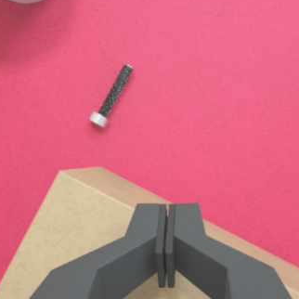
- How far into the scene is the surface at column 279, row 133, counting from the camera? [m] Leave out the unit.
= 0.249
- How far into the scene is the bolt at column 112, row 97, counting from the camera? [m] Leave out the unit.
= 0.245
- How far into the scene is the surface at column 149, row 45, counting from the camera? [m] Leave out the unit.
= 0.254
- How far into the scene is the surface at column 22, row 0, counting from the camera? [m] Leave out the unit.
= 0.253
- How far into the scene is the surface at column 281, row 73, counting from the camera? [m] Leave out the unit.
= 0.250
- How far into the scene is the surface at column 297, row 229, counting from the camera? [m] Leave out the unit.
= 0.246
